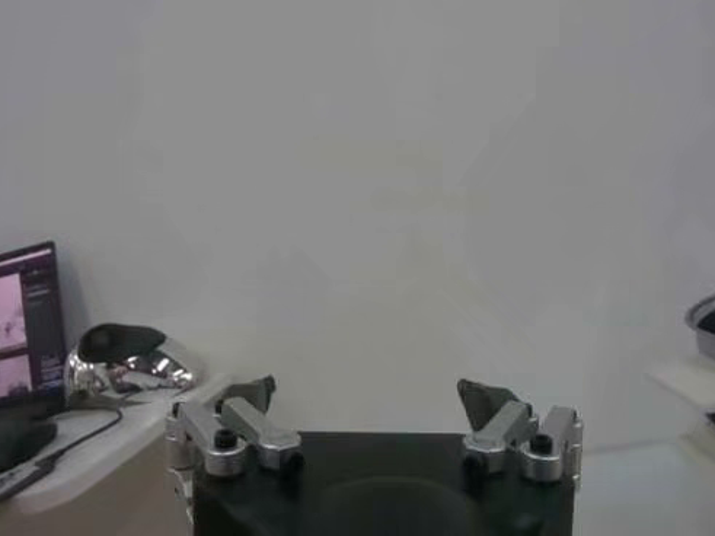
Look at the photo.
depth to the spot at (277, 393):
75.5cm.
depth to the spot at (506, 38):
67.9cm.
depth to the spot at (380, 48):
71.1cm.
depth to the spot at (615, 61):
65.2cm.
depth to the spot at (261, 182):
74.8cm.
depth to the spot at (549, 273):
67.2cm.
